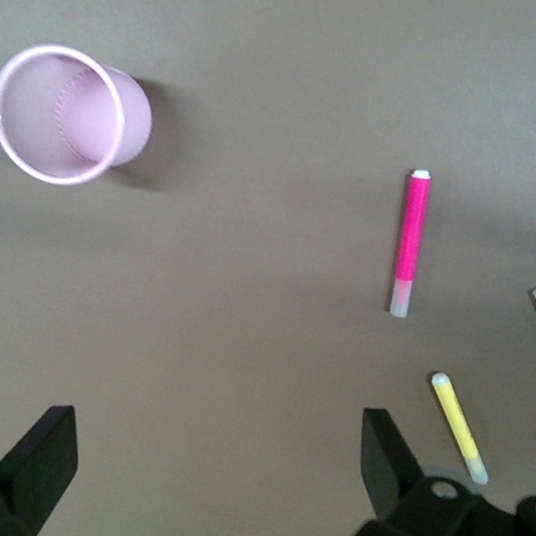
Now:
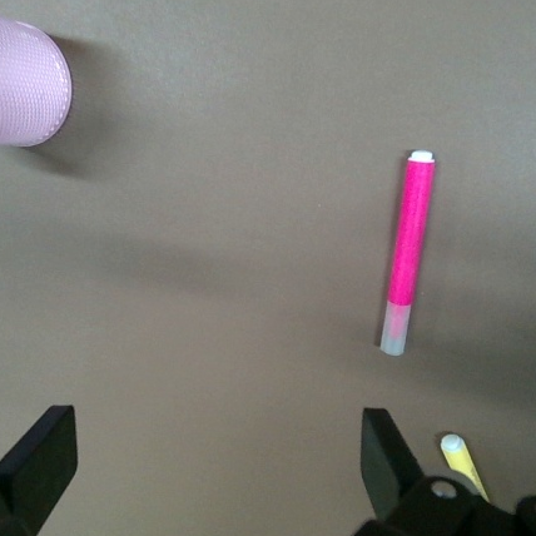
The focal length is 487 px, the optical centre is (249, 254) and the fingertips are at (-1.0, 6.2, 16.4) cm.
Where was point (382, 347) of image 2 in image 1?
[391, 312]
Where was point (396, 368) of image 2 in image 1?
[400, 327]
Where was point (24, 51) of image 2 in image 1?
[130, 97]
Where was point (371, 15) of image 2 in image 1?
[384, 71]
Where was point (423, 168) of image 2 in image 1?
[423, 182]
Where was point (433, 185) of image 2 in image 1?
[429, 195]
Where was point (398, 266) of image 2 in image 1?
[404, 253]
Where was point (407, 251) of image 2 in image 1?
[411, 242]
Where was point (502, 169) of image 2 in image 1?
[475, 181]
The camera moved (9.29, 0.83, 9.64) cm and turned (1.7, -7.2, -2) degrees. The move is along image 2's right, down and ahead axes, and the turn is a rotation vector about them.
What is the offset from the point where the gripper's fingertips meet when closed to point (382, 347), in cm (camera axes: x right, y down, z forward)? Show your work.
Match in image 1: (391, 312)
Lens distortion: small
Without the rotation = (391, 312) rotated by (-1.7, 7.2, 2) degrees = (459, 336)
Shift in x = 459 - 382 = 77 px
Pixels from centre = 459 - 249 = 210 px
Depth = (focal length × move right - pixels from centre × move ahead) / shift = (487 × 9.29 - 210 × 9.64) / 77 = (4524.23 - 2024.4) / 77 = 2499.83 / 77 = 32.5 cm
Right of the camera = (x - centre x) × depth / focal length = (382 - 249) × 32.5 / 487 = 8.9 cm
Down from the camera = (y - centre y) × depth / focal length = (347 - 254) × 32.5 / 487 = 6.2 cm
Offset = (right, down, depth) - fingertips = (8.9, 6.2, 32.5) - (-1.0, 6.2, 16.4) = (9.9, 0.0, 16.1) cm
Between the fingers? no
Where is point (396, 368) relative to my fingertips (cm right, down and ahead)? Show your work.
Match in image 1: (400, 327)
Lens distortion: small
Without the rotation = (400, 327) rotated by (-1.7, 7.2, 2) degrees = (468, 352)
Shift in x = 468 - 396 = 72 px
Pixels from centre = 468 - 249 = 219 px
Depth = (focal length × move right - pixels from centre × move ahead) / shift = (487 × 9.29 - 219 × 9.64) / 72 = (4524.23 - 2111.16) / 72 = 2413.07 / 72 = 33.5 cm
Right of the camera = (x - centre x) × depth / focal length = (396 - 249) × 33.5 / 487 = 10.1 cm
Down from the camera = (y - centre y) × depth / focal length = (368 - 254) × 33.5 / 487 = 7.8 cm
Offset = (right, down, depth) - fingertips = (10.1, 7.8, 33.5) - (-1.0, 6.2, 16.4) = (11.1, 1.6, 17.1) cm
Between the fingers? no
